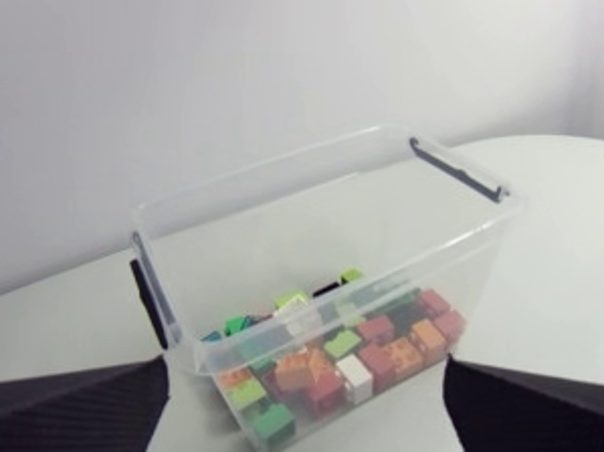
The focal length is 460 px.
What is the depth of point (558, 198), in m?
0.642
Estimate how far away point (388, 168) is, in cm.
46.3
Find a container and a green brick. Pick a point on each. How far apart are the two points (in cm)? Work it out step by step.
Container: pixel (316, 257), depth: about 48.0 cm
Green brick: pixel (338, 348), depth: about 31.3 cm
Difference across the image: about 6.2 cm
Depth difference = 48.0 - 31.3 = 16.7 cm
Straight-line distance = sqrt(difference across the image^2 + depth difference^2) = sqrt(6.2^2 + 16.7^2) = 17.8 cm
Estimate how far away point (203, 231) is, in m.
0.398
